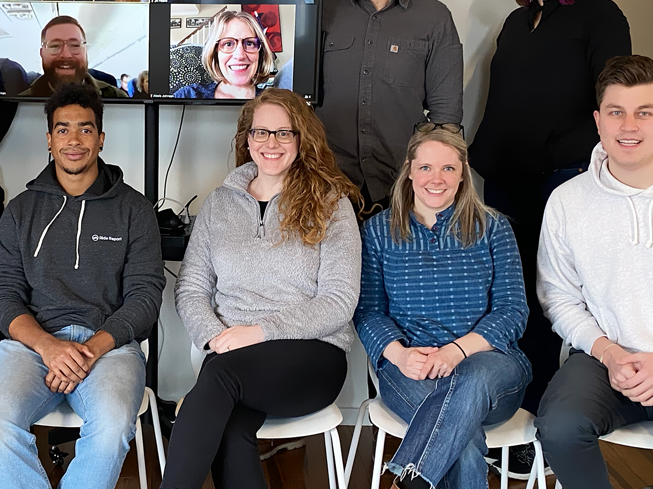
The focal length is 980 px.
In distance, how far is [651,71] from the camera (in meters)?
2.73

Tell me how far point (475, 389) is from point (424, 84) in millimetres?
1293

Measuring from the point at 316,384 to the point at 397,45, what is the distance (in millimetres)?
1334

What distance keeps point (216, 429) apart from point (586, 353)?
102 cm

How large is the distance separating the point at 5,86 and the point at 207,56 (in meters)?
0.69

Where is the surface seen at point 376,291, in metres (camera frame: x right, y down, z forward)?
(0.14, 0.13, 2.83)

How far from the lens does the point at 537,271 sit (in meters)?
2.98

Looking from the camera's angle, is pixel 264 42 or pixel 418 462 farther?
pixel 264 42

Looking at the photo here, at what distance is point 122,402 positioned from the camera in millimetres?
2415

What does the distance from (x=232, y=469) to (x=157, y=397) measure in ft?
4.66

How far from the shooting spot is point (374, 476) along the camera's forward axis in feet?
8.64

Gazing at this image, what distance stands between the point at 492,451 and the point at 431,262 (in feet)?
3.33

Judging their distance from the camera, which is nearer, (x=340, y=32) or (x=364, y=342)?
(x=364, y=342)

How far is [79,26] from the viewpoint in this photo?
3.21m

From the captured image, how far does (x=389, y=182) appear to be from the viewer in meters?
3.41

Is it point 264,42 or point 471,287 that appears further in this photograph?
point 264,42

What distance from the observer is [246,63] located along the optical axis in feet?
10.7

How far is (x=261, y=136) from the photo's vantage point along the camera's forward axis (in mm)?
2781

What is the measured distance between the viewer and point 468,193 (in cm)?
276

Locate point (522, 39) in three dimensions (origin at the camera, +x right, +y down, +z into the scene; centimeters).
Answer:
(64, -68, 339)

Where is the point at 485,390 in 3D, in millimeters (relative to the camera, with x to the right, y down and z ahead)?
(386, 363, 2519)
